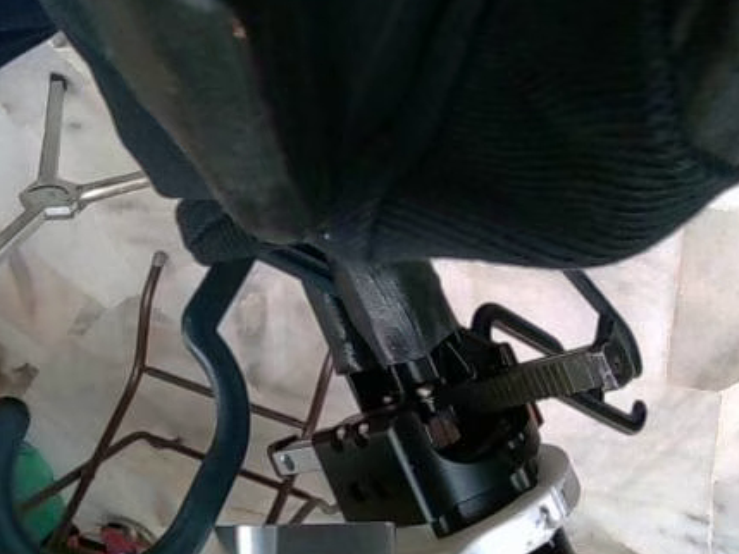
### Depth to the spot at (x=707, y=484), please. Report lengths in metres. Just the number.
1.202

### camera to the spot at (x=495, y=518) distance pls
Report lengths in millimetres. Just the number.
188

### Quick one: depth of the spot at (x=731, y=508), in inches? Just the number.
47.7

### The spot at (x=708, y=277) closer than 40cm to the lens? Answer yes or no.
no

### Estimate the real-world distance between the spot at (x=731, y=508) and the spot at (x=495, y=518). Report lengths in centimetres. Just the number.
125.2

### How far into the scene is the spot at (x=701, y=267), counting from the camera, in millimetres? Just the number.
983

